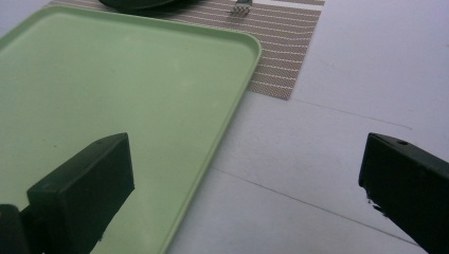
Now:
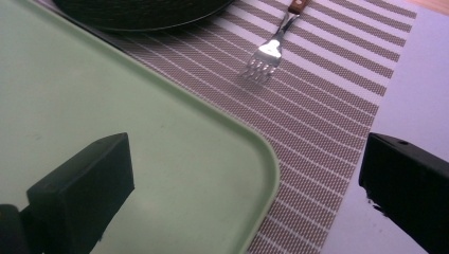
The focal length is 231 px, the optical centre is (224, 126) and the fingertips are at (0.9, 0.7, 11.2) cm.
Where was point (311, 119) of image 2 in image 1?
[277, 26]
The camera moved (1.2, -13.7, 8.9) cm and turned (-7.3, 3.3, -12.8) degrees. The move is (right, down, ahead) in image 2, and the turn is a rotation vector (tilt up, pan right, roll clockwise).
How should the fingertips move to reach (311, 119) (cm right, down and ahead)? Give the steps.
Match in image 1: (277, 26)
Lens distortion: small
Without the rotation = (277, 26) rotated by (7.3, -3.3, 12.8) degrees = (291, 5)
Disparity in y = 5 - 119 = -114 px
Pixels from centre = 5 - 126 = -121 px
Depth = (focal length * move down - pixels from centre * move ahead) / disparity = (231 * (-13.7) - (-121) * 8.9) / (-114) = (-3164.7 - (-1076.9)) / (-114) = -2087.8 / (-114) = 18.3 cm
Right of the camera = (x - centre x) * depth / focal length = (311 - 224) * 18.3 / 231 = 6.9 cm
Down from the camera = (y - centre y) * depth / focal length = (119 - 126) * 18.3 / 231 = -0.6 cm
From the fingertips = (right, down, depth) - fingertips = (6.9, -0.6, 18.3) - (0.9, 0.7, 11.2) = (6.0, -1.3, 7.1) cm
Would closing now pinch that exact spot? no
